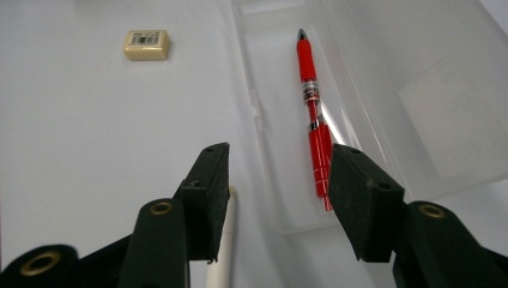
Do you know how wide the eraser @ (146, 42) is, in cm? Answer in a sentence. The width across the eraser @ (146, 42) works out to 2.4 centimeters.
Please tell me how long the eraser @ (146, 42) is. Give it in cm. Answer in a sentence. The longest visible dimension of the eraser @ (146, 42) is 3.5 centimeters.
What's the depth to the eraser @ (146, 42), in cm? Answer in a sentence. Along the camera's viewing axis, the eraser @ (146, 42) is 20.7 centimeters out.
